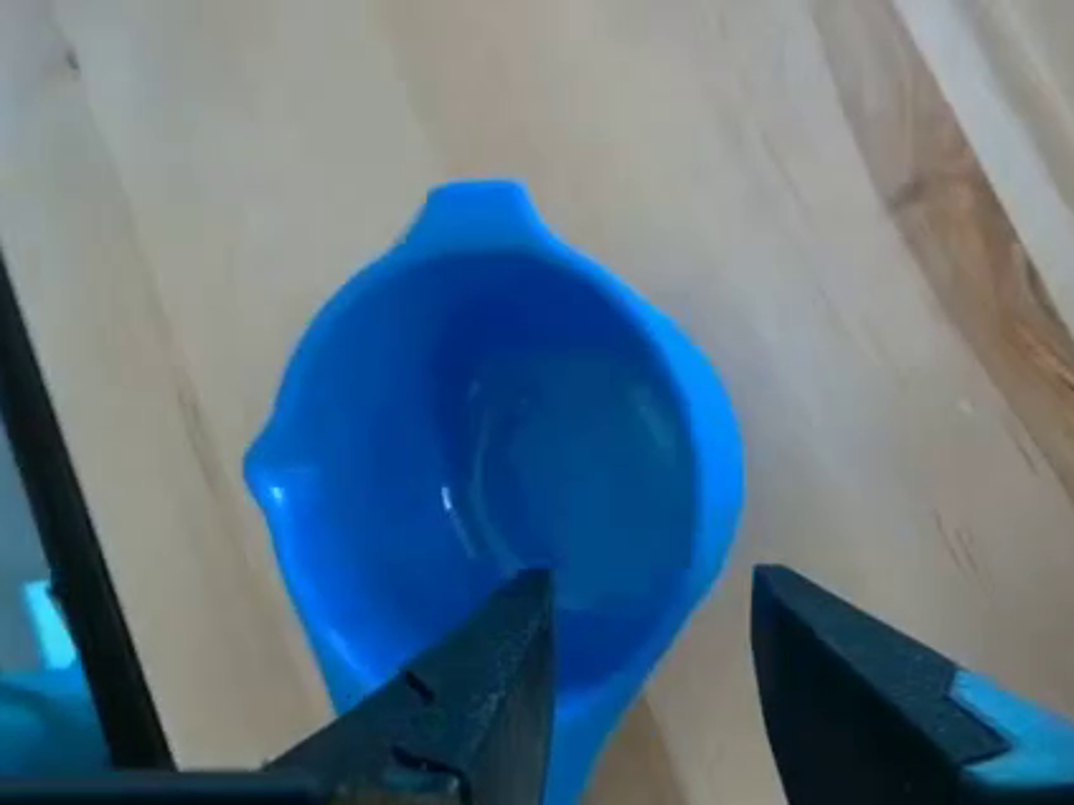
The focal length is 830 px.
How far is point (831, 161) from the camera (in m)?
0.144
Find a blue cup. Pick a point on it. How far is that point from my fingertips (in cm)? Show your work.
Where the fingertips would meet: pixel (666, 599), depth ≈ 10.9 cm
Blue cup: pixel (498, 440), depth ≈ 16.5 cm
Ahead = object depth − fingertip depth = 16.5 − 10.9 = 5.6 cm
Right of the fingertips ≈ -2.8 cm
Down from the fingertips ≈ -2.2 cm
Total distance = √(ahead² + right² + down²) = √(5.6² + (-2.8)² + (-2.2)²) = 6.6 cm
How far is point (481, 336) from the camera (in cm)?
14.6
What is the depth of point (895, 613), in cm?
14.3
